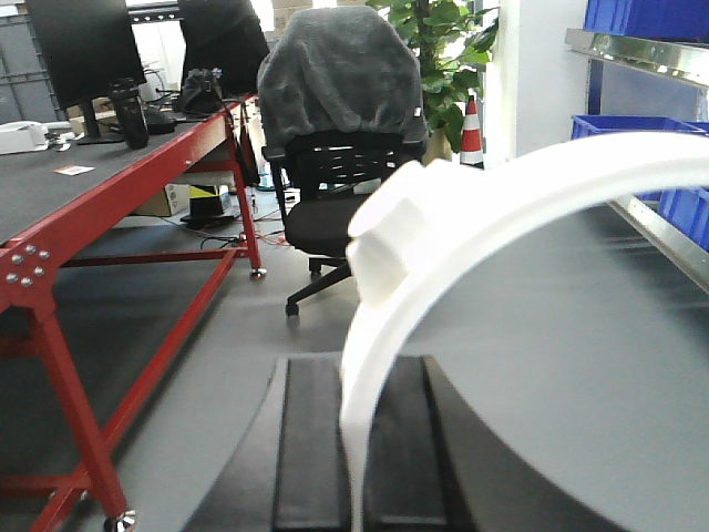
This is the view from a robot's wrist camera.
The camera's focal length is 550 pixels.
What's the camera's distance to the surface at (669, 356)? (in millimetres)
1711 mm
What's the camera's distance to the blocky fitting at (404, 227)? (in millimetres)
90 mm
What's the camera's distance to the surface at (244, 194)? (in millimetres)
2375 mm
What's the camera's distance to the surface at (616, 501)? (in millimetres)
1281 mm
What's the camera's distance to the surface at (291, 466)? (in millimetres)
80 mm
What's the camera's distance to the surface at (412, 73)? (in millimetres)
2106 mm
